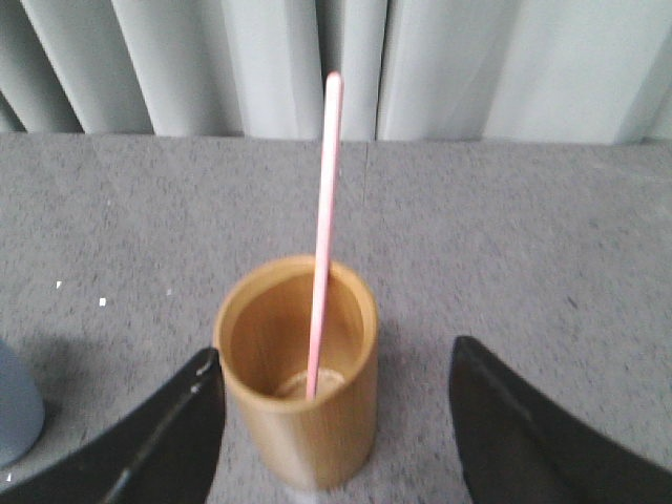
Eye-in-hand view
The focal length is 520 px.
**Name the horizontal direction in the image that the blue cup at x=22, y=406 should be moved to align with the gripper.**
right

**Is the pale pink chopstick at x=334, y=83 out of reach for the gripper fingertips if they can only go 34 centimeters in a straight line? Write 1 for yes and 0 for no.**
0

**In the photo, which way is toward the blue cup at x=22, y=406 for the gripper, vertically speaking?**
down

